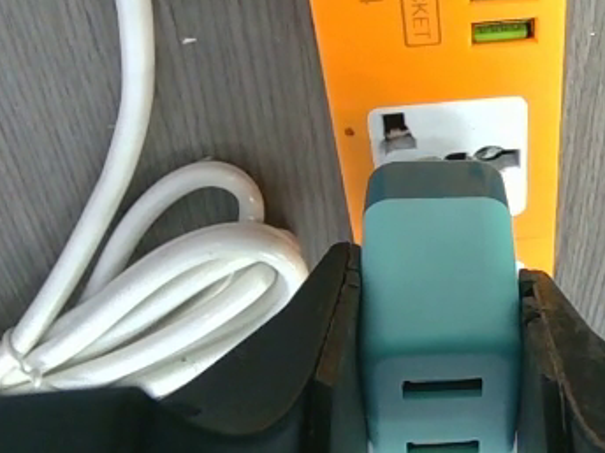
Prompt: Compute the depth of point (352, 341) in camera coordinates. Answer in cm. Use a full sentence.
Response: The estimated depth of point (352, 341) from the camera is 11.9 centimetres.

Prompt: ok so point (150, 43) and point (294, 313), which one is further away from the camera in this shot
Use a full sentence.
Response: In this photo, of point (150, 43) and point (294, 313), the more distant one is point (150, 43).

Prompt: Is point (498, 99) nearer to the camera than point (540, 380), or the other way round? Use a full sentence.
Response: Of the two, point (540, 380) and point (498, 99), the one nearest the camera is point (540, 380).

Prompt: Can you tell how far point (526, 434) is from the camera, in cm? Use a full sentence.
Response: Point (526, 434) lies at roughly 11.3 centimetres from the camera.

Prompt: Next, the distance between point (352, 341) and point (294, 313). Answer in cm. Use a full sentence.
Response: The 3D distance between point (352, 341) and point (294, 313) comes to 1.3 centimetres.

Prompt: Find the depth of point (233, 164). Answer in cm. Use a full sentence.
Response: Relative to the camera, point (233, 164) sits at a depth of 20.8 centimetres.

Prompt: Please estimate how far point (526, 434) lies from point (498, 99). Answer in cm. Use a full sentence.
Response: Point (526, 434) and point (498, 99) are 7.0 centimetres apart.

